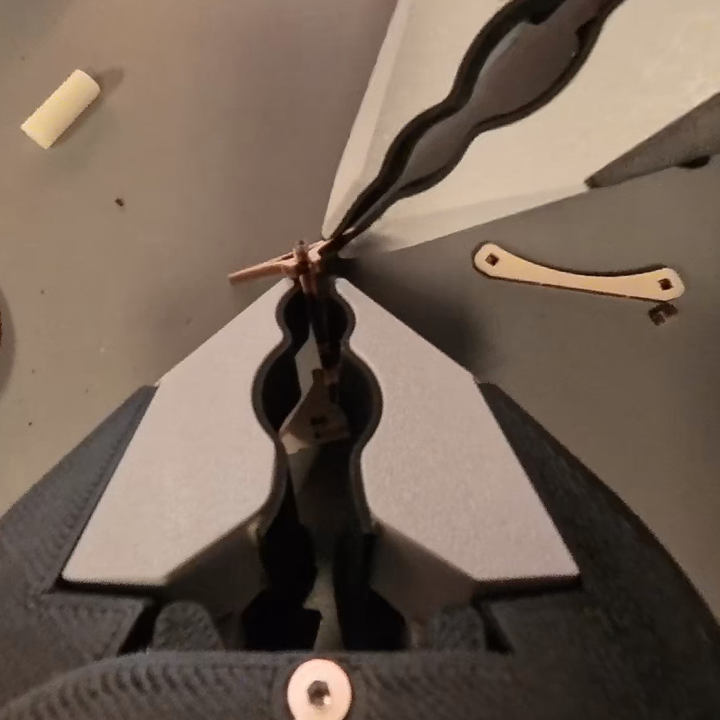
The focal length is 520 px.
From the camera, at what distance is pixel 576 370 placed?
14.9cm

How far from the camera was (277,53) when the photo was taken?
0.570 ft

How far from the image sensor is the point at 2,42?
0.569ft

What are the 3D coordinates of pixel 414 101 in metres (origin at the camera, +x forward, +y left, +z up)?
(0.117, -0.011, 0.059)

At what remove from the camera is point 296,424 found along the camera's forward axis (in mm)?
144

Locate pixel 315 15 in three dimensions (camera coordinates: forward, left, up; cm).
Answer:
(17.7, 1.7, 12.1)

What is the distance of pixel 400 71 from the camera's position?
11.6 centimetres

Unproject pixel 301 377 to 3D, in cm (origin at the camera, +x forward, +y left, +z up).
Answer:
(14.8, 1.8, -0.4)

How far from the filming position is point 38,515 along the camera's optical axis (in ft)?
0.228

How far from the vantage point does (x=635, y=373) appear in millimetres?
149

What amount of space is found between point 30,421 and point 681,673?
15.3 centimetres

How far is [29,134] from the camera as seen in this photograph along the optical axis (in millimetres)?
159

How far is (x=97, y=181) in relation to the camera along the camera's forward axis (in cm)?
16.1
